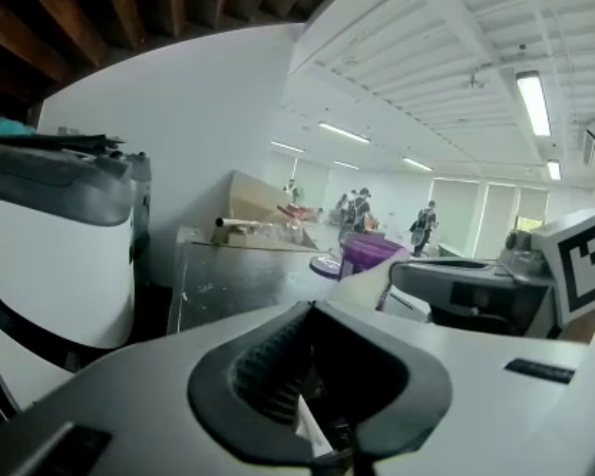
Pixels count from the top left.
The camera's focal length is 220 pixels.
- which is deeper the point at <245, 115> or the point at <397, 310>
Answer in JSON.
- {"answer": "point at <245, 115>"}
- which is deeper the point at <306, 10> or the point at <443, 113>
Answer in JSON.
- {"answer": "point at <443, 113>"}
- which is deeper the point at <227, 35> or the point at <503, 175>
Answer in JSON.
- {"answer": "point at <503, 175>"}
